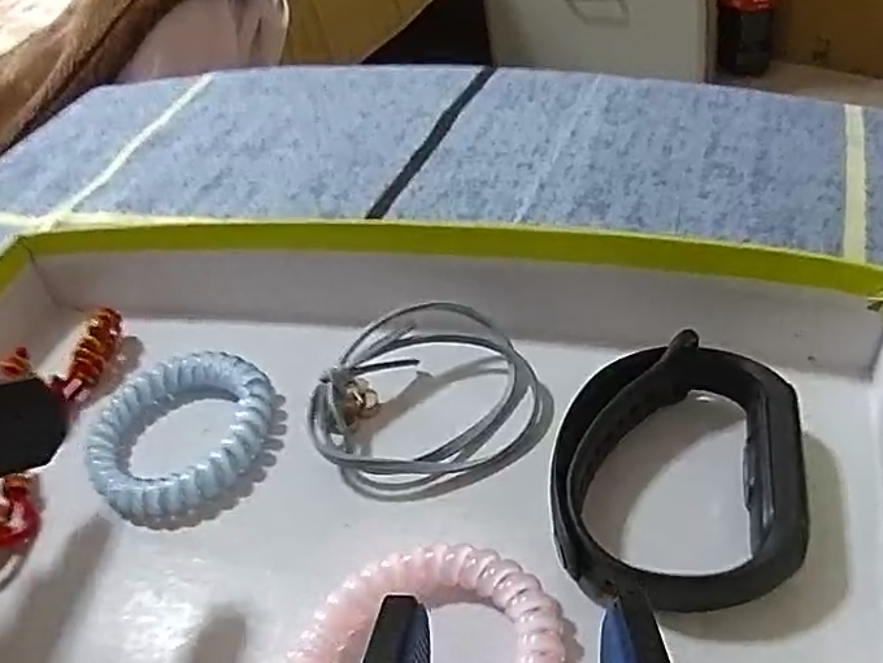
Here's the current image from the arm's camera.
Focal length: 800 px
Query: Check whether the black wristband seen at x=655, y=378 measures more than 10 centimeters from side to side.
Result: no
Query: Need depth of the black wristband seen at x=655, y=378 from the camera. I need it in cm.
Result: Estimated at 17.9 centimeters.
